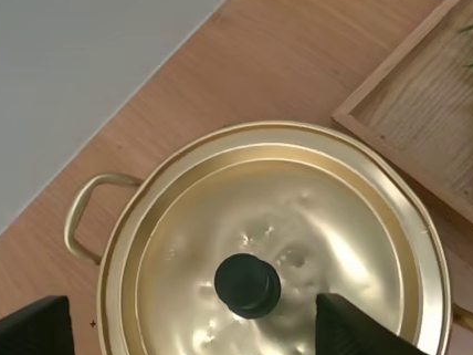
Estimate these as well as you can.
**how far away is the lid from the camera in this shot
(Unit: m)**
Roughly 0.209 m

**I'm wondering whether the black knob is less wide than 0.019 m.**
No

